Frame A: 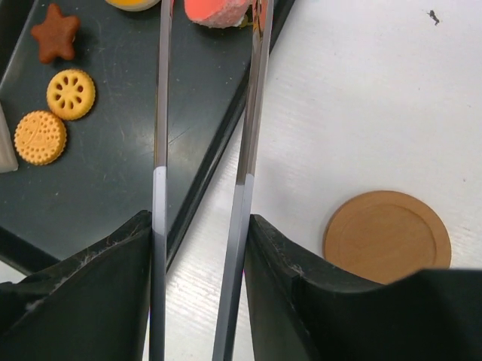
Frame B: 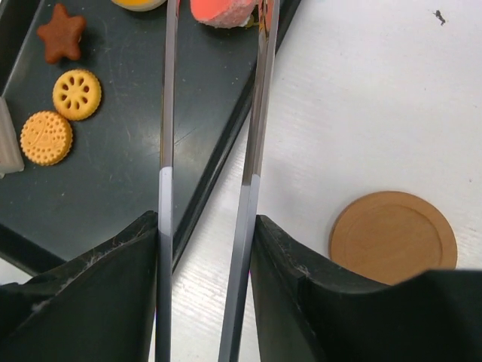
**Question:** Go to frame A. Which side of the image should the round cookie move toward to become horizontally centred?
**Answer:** right

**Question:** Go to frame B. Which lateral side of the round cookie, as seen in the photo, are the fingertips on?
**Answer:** right

